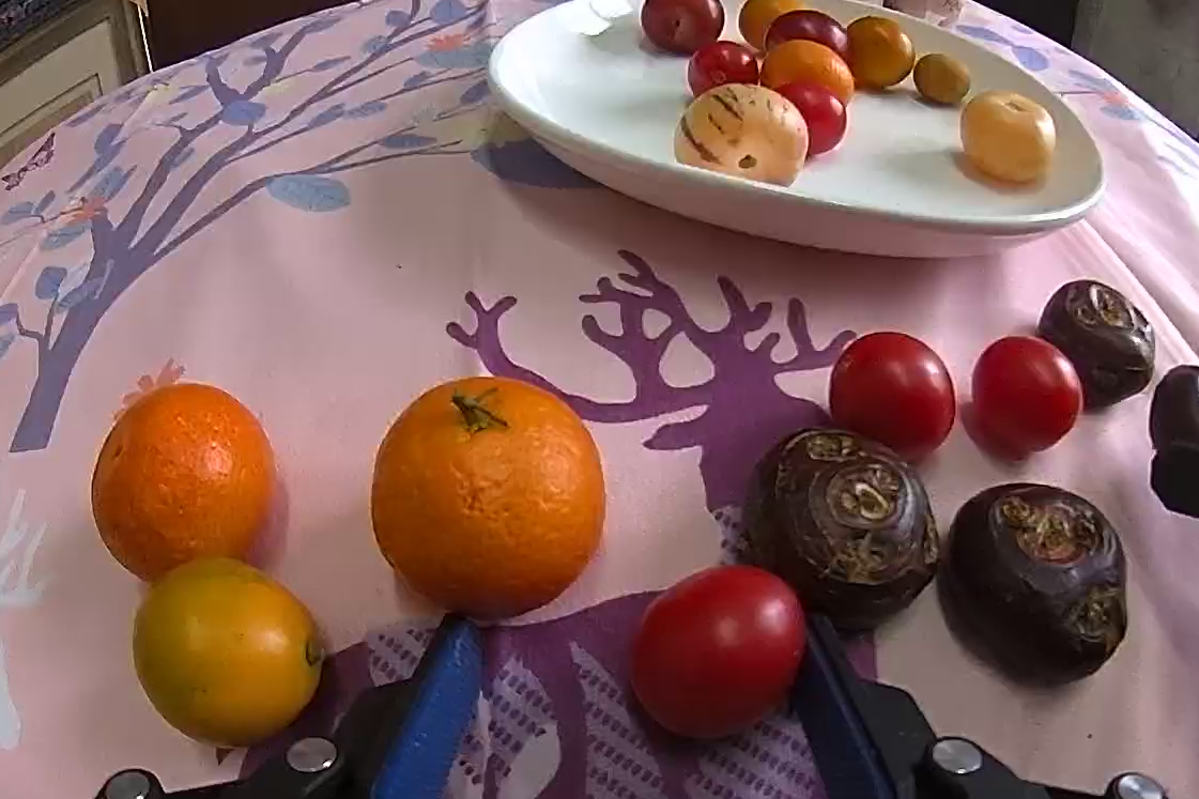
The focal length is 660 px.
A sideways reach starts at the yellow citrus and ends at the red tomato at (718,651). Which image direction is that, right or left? right
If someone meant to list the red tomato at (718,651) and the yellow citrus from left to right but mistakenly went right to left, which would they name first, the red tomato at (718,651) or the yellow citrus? the red tomato
